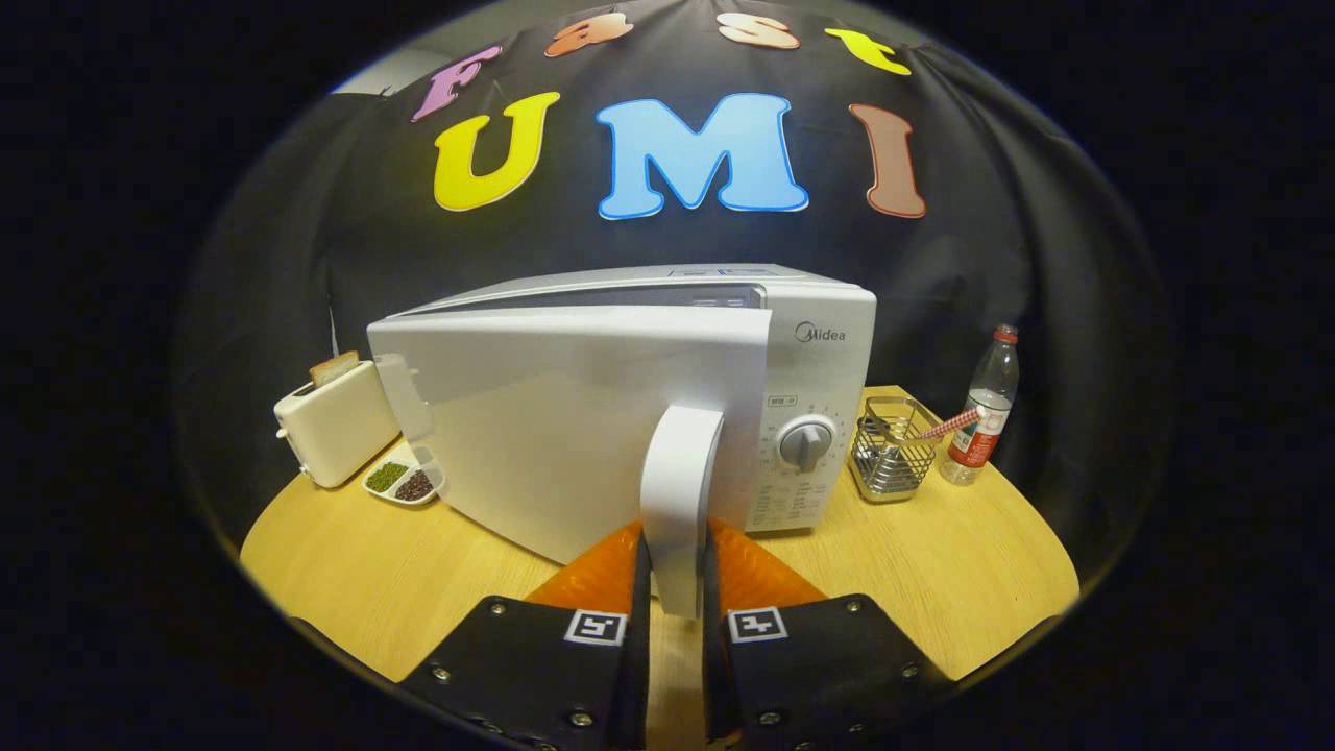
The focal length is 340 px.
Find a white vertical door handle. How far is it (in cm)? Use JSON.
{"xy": [680, 490], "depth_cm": 10.5}
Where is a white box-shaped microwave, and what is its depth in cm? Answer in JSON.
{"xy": [812, 313], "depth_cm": 17.8}
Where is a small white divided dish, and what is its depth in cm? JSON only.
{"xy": [397, 475], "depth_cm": 34.8}
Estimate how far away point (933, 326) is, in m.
0.486
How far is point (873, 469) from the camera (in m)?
0.305
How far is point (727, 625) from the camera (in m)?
0.065
